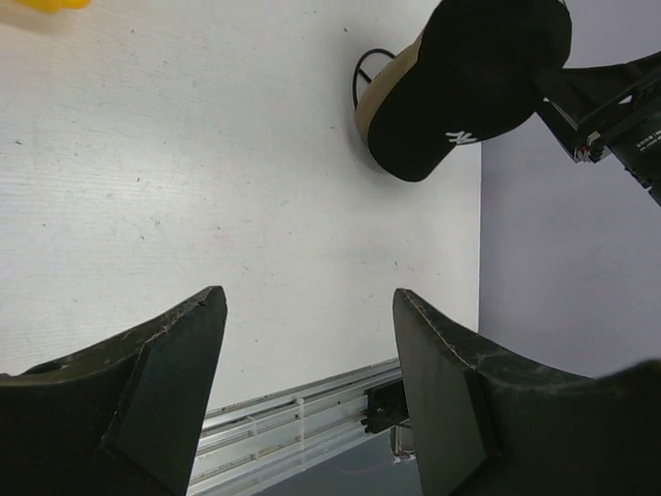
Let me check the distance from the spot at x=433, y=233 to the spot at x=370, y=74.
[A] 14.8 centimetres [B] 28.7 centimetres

B

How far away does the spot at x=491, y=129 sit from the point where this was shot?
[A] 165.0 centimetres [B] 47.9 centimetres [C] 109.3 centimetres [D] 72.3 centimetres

B

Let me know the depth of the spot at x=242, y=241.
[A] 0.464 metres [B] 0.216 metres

A

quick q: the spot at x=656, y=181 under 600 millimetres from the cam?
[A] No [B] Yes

B

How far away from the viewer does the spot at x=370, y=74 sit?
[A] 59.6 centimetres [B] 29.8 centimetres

A

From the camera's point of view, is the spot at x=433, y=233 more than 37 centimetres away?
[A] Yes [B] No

A

